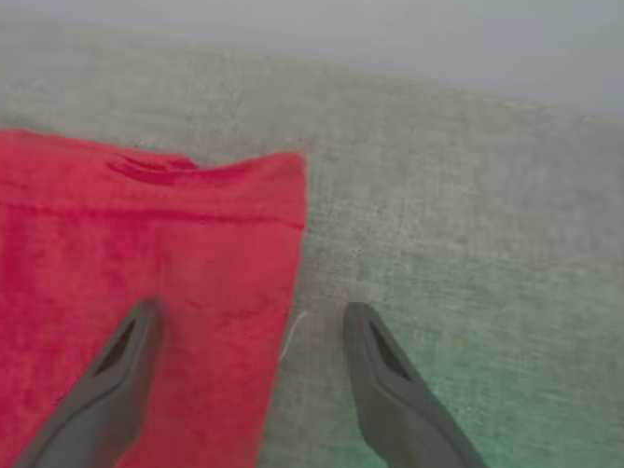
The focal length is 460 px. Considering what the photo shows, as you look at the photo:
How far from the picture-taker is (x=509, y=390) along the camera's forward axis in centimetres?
13.8

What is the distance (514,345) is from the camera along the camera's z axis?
0.143 meters

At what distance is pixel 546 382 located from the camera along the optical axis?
0.459 feet

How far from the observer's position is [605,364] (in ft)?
0.473

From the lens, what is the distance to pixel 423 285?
0.479 ft

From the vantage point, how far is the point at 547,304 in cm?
14.8

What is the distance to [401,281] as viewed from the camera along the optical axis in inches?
5.83
